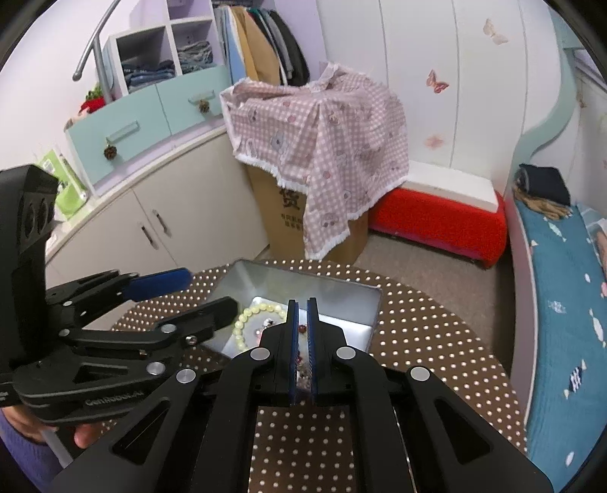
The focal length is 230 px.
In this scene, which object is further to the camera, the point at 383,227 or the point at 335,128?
the point at 383,227

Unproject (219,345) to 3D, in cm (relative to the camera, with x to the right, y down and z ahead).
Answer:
(-8.6, 10.2, 21.8)

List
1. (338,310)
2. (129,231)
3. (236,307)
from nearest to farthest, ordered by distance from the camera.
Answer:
(236,307) < (338,310) < (129,231)

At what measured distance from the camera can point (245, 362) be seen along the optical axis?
0.071 meters

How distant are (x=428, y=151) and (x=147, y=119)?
4.631 feet

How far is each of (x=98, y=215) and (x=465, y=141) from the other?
1.682 meters

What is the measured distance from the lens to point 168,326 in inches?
3.71

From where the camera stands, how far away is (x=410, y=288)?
248 millimetres

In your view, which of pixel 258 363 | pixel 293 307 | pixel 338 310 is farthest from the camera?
pixel 338 310

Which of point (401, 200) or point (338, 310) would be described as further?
point (401, 200)

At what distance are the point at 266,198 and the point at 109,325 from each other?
869 mm

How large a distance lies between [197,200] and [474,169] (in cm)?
144.8

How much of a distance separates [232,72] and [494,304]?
1.680m

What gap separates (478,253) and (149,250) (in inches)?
59.22

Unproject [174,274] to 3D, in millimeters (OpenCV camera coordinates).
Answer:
(-100, 22, 164)

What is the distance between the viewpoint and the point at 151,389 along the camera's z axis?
0.063m

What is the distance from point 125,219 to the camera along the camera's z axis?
61.7 cm

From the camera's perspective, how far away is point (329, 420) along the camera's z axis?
0.159m

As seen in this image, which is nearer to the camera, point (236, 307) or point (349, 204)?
point (236, 307)

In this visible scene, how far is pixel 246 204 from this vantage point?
109.4cm

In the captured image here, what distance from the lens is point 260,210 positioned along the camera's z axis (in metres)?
1.168

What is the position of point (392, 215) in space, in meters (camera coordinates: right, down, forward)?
(0.473, -0.167, 1.178)

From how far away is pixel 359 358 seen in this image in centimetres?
7.3
